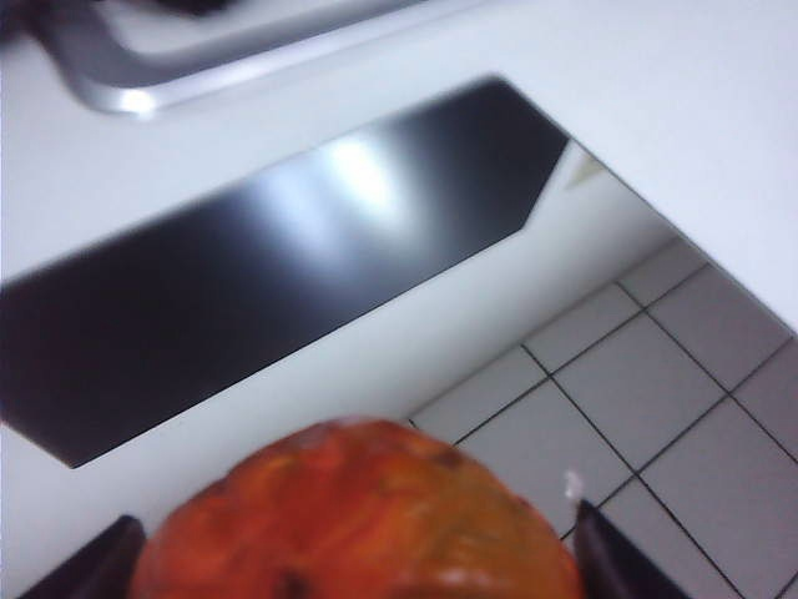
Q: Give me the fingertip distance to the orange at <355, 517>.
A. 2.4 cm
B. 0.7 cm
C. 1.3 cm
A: A
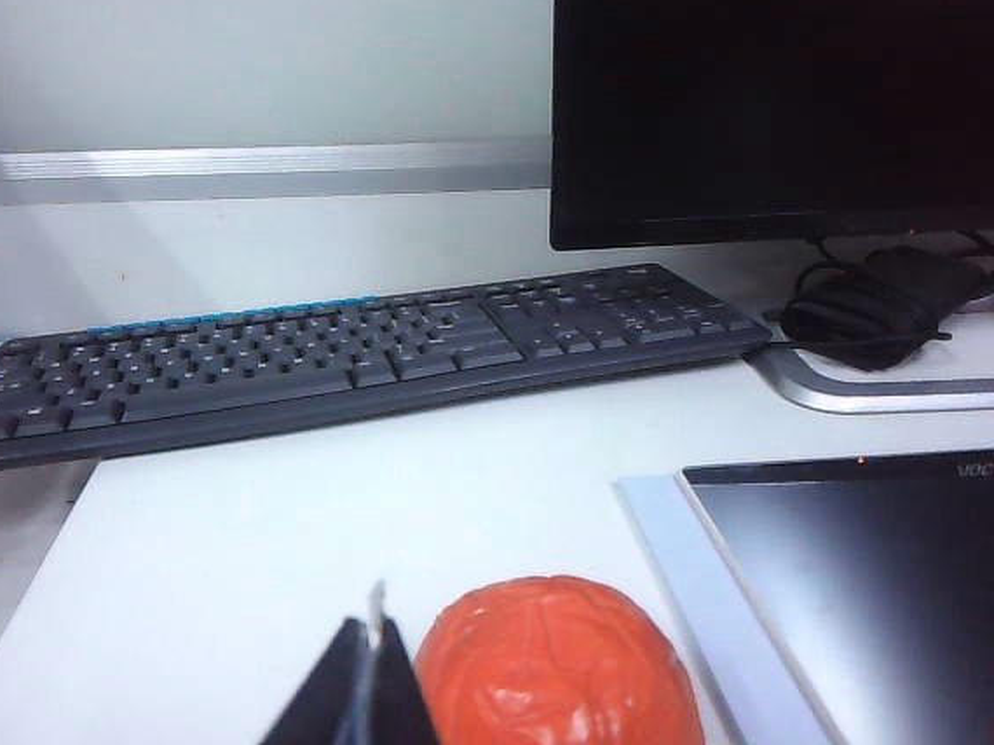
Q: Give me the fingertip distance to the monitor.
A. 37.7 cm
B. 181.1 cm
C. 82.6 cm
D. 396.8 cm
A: A
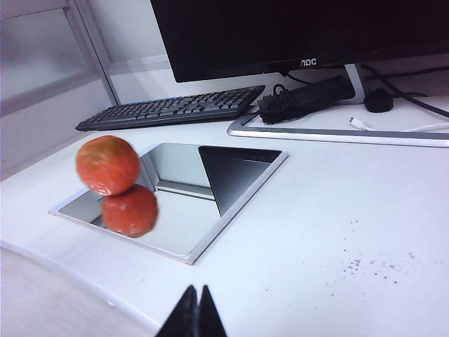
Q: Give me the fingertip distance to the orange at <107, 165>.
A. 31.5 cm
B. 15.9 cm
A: A
